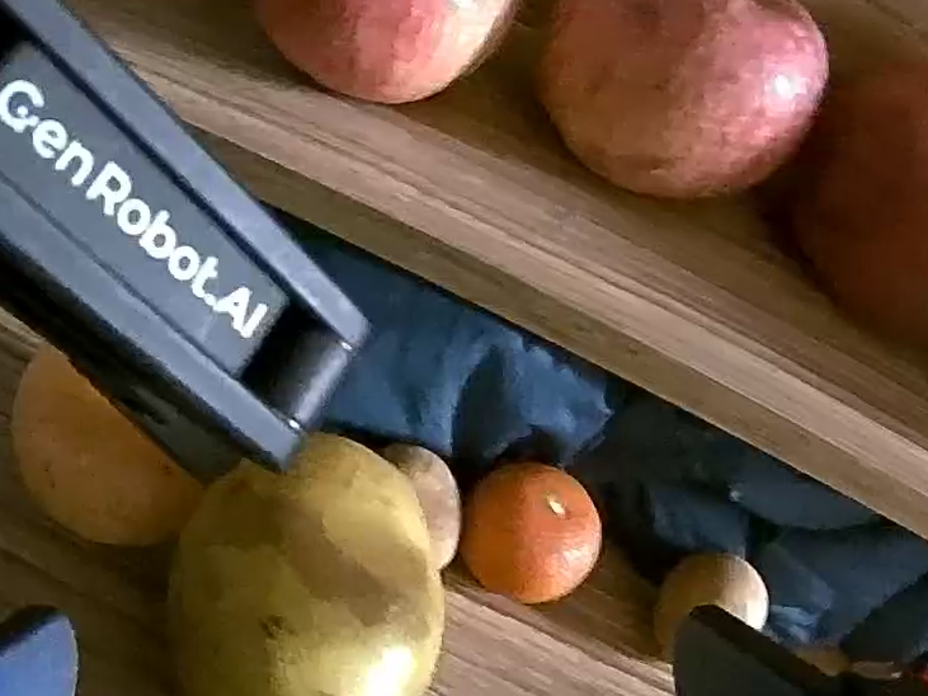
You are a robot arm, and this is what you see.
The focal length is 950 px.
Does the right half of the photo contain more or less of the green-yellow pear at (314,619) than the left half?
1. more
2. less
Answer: 2. less
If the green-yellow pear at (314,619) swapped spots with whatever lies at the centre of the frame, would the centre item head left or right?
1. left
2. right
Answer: 1. left
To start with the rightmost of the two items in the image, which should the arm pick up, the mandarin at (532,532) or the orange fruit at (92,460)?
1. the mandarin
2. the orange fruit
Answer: 1. the mandarin
